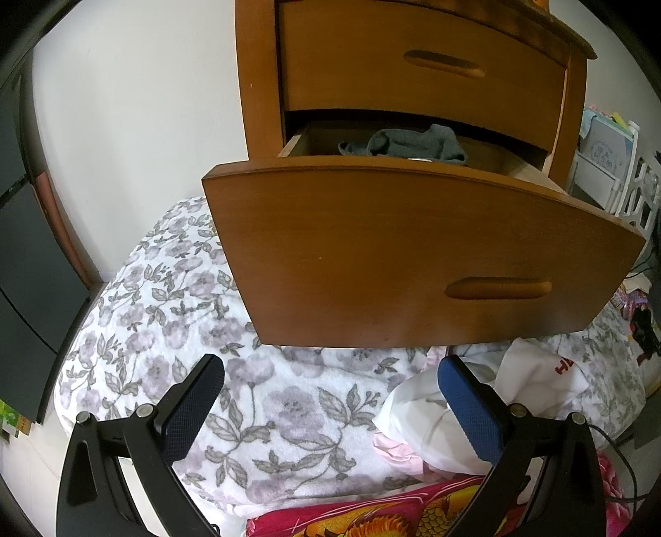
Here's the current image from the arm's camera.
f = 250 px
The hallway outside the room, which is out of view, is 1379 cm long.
> Please report the distance between the lens and the wooden nightstand at 260,82. Tell me briefly.
0.227 m or so.
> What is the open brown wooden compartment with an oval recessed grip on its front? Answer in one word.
Drawer
> which of the surface at 308,462 and the blanket at 174,289 does the camera see from farther away
Tell me briefly.
the blanket at 174,289
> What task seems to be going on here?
The gripper seems to be putting cloth items into a drawer or taking them out.
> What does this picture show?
A two-jawed gripper is in front of a brown wooden cabinet with an open drawer holding a dark grey cloth, above a white fabric with a grey floral print.
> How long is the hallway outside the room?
The hallway outside the room is 1379 cm long.
